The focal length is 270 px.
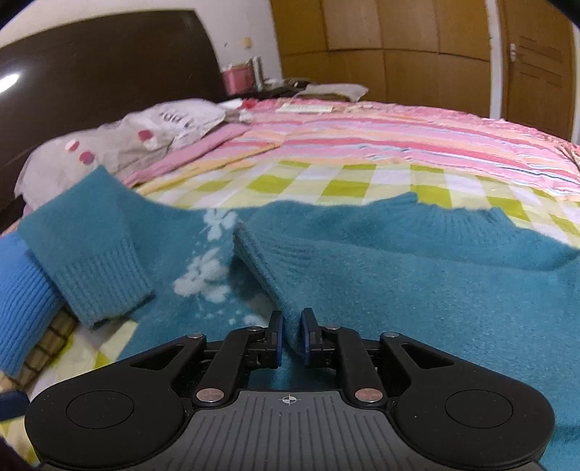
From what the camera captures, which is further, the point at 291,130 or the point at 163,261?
the point at 291,130

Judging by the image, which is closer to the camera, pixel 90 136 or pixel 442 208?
pixel 442 208

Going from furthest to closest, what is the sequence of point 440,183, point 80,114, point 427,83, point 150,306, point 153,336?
point 427,83 > point 80,114 > point 440,183 > point 150,306 > point 153,336

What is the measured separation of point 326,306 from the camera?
0.15 metres

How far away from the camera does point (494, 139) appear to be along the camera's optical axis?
0.51 meters

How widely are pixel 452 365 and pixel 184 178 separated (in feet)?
1.77

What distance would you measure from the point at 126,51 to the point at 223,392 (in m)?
1.18

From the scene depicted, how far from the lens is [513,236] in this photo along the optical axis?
199 millimetres

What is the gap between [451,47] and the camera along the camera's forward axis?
49.26 inches

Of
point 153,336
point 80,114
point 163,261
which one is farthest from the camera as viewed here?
point 80,114

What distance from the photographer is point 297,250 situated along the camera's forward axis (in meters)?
0.18

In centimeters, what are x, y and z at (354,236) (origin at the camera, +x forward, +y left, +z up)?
(23.8, -5.8, 1.3)

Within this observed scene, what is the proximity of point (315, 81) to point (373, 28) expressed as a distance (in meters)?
0.66

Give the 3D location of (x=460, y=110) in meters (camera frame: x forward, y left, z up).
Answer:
(1.535, -1.282, 1.058)

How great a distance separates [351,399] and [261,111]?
1.07m

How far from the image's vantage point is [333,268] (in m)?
0.17

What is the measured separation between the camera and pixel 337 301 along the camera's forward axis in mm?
147

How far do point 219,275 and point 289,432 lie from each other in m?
0.18

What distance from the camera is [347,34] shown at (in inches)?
59.24

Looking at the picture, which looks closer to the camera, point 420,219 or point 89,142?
point 420,219

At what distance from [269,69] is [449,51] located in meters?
1.39

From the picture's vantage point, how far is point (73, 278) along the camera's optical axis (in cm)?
17.8

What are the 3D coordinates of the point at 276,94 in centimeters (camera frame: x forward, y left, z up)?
(121.3, 6.8, 79.8)
